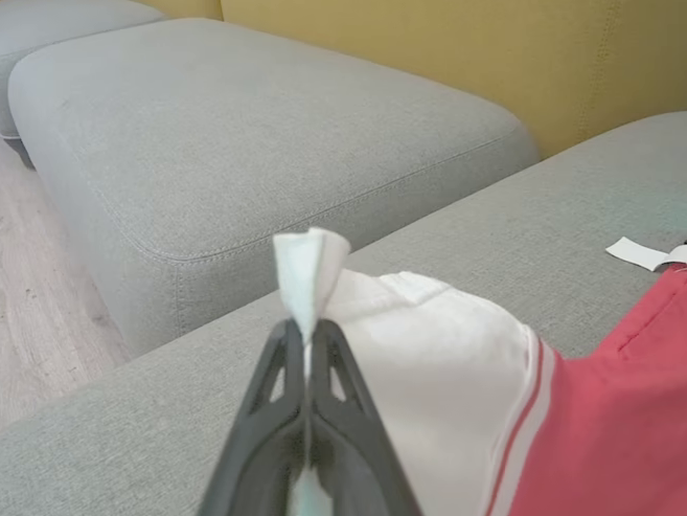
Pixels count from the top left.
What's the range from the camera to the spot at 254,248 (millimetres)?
502
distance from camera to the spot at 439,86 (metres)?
0.791
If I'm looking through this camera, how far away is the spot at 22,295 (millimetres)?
983
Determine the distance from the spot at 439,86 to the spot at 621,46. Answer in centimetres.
23.6
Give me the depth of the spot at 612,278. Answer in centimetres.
34.5
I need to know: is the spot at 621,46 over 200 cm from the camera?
No
